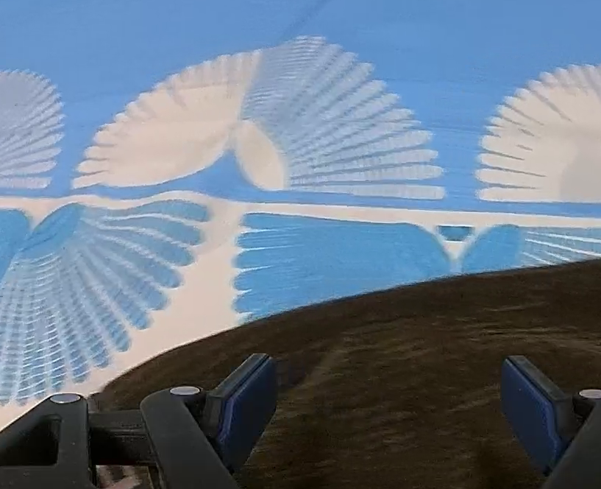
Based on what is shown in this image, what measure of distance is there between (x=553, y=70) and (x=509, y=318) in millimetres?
229

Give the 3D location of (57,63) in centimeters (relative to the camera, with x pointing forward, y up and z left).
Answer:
(48.9, 17.4, 24.8)

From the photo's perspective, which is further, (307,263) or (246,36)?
(246,36)

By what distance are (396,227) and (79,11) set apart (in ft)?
1.472

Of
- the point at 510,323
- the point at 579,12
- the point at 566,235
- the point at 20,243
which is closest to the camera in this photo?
the point at 510,323

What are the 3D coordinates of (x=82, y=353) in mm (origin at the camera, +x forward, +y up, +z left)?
(317, -66, 136)

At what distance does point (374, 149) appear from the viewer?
1.199 feet

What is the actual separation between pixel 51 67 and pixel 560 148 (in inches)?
18.38

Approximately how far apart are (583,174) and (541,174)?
0.031 m

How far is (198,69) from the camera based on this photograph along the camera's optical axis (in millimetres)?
440

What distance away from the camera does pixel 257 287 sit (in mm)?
324

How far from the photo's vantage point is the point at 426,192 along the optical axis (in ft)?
1.119

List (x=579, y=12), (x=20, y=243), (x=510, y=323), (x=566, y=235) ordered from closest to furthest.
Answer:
(x=510, y=323) → (x=566, y=235) → (x=20, y=243) → (x=579, y=12)

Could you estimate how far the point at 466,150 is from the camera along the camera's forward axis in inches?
13.96

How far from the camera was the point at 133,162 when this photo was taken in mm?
393

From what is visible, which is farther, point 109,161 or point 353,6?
point 353,6

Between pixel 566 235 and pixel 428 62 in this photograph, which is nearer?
pixel 566 235

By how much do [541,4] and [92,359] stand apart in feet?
1.528

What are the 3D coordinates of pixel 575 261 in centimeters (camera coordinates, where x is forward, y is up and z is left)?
(29.9, -1.0, -16.3)

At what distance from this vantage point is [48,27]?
0.535 metres

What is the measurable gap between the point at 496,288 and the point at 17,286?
1.032 feet

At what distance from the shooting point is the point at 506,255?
1.014 feet

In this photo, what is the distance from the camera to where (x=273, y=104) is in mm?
401
